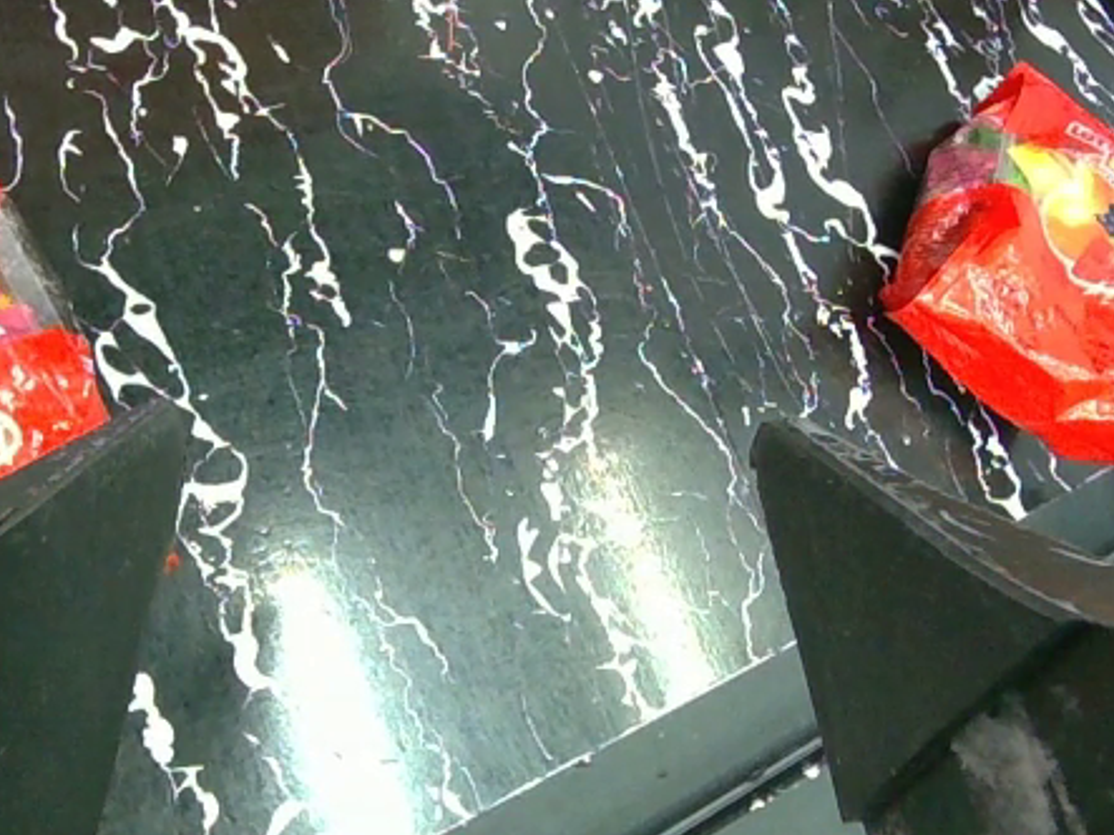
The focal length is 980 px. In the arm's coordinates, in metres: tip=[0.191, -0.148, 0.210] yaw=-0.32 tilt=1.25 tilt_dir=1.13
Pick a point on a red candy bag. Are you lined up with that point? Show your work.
Red candy bag: pixel (1057, 270)
Going straight down, the gripper lands at: (265, 563)
Error right in the image ≈ 0.328 m
Error up in the image ≈ 0.137 m
Image right, in the arm's axes = (cos(yaw), sin(yaw)) = (cos(-0.32), sin(-0.32)) = (0.949, -0.315)
Image up, in the arm's axes = (-sin(yaw), cos(yaw)) = (0.315, 0.949)
Move = error right × image right + error up × image up = 0.328 × (0.949, -0.315) + 0.137 × (0.315, 0.949) = (0.354, 0.027) m
Goal = tip + move = (0.191, -0.148) + (0.354, 0.027) = (0.545, -0.121) m
Distance to move = √(0.354² + 0.027²) = 0.355 m
Lined up (within 0.02 m)? 0.355 ≥ 0.02, so no
